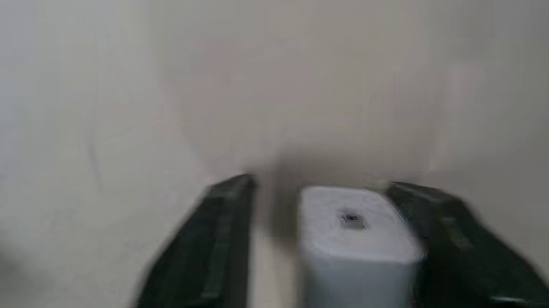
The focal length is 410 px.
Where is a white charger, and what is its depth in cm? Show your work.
Location: (358, 268)
Edges: (297, 278), (414, 282)
Apparent span = sqrt((414 - 297)^2 + (282 - 278)^2) = 117 px
Real span: about 2.2 cm
Depth = focal length * real span / apparent span = 410 * 2.2 / 117 = 7.7 cm
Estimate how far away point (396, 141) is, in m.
0.10
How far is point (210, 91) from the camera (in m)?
0.10
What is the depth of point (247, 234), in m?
0.09
